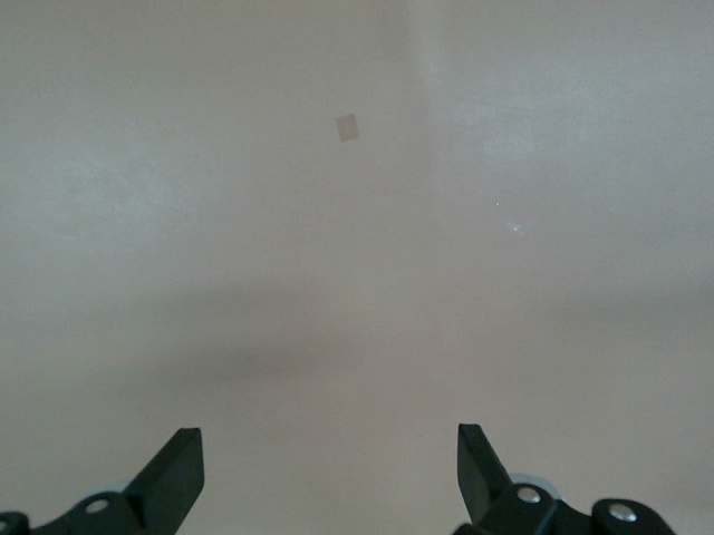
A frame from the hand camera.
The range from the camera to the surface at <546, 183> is 0.532m.
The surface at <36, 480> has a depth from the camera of 0.628m.
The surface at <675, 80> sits 0.506m from the camera.
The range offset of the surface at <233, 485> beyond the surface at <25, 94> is 0.088m.
